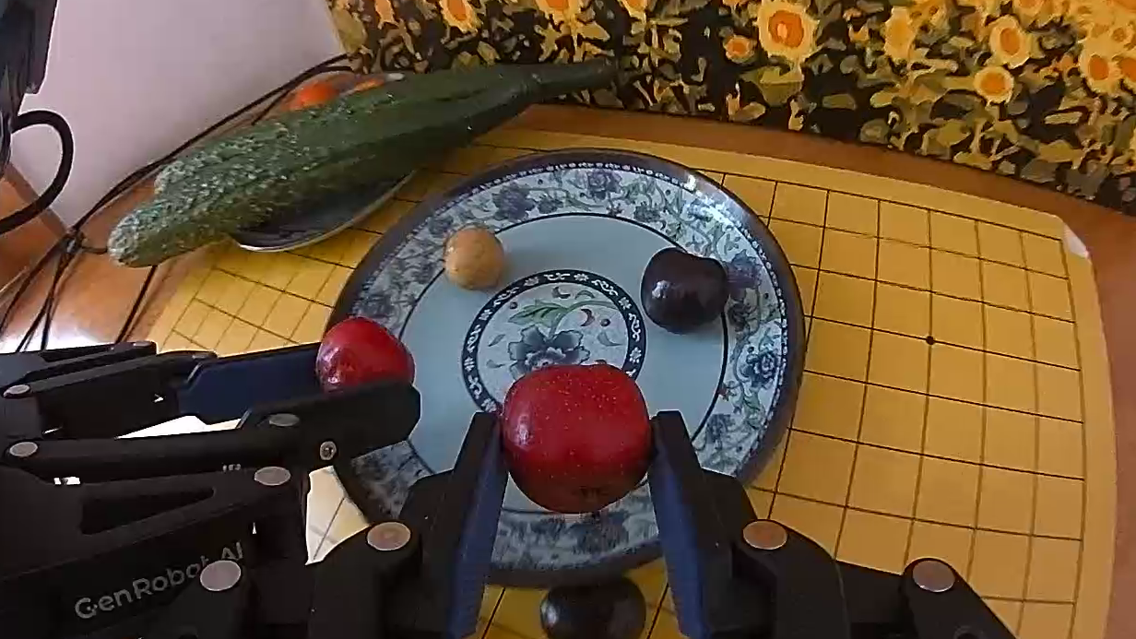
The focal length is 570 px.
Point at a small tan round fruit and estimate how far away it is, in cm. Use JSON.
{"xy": [474, 252], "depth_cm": 20.9}
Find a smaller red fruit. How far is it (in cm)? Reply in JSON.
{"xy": [356, 352], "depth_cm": 15.5}
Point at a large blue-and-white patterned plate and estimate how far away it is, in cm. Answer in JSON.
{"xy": [581, 223], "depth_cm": 23.5}
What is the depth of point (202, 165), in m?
0.26
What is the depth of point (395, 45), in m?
0.32
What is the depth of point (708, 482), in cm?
9.4
